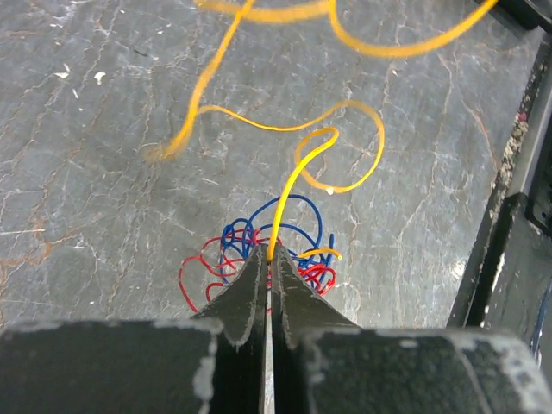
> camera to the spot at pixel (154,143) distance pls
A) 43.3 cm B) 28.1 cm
B)
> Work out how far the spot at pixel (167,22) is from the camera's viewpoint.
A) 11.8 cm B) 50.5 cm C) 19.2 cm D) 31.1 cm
D)
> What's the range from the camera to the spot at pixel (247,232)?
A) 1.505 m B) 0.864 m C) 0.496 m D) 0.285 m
D)
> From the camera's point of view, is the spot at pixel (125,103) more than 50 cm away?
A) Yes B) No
B)
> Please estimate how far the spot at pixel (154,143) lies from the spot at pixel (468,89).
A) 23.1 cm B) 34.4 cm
B)
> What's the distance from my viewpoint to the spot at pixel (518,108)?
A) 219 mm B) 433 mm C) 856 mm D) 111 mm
B)
